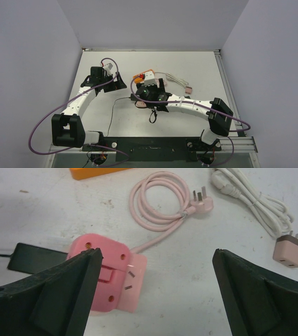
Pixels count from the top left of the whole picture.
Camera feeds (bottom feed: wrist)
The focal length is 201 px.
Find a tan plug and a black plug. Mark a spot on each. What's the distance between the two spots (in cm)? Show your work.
Tan plug: pixel (289, 249), depth ≈ 33.2 cm
Black plug: pixel (35, 255), depth ≈ 21.0 cm
Difference in the image plane ≈ 34.9 cm
Depth difference = 33.2 − 21.0 = 12.2 cm
Distance = √(difference in the image plane² + depth difference²) = √(34.9² + 12.2²) = 37.0 cm
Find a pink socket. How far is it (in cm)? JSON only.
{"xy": [105, 271], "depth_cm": 19.1}
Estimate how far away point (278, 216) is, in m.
0.341
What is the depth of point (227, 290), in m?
0.122
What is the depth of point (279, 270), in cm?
34.6
